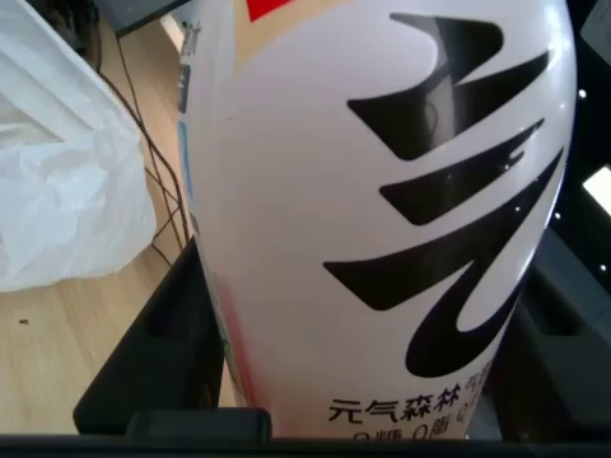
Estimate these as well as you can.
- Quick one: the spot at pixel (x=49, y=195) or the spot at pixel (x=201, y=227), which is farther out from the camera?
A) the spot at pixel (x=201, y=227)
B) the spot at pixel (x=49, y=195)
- B)
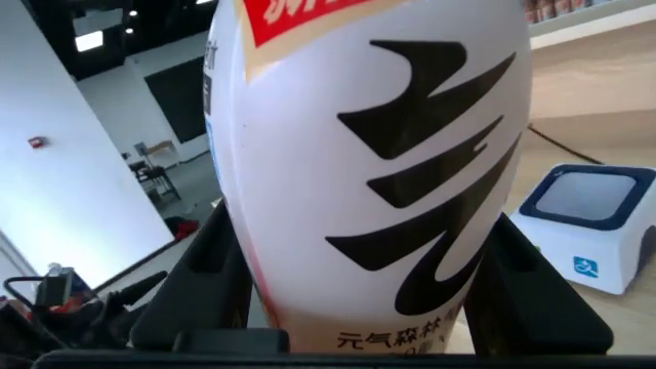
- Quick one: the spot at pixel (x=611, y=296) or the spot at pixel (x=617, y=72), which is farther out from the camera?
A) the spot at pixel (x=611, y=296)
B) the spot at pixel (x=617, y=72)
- B)
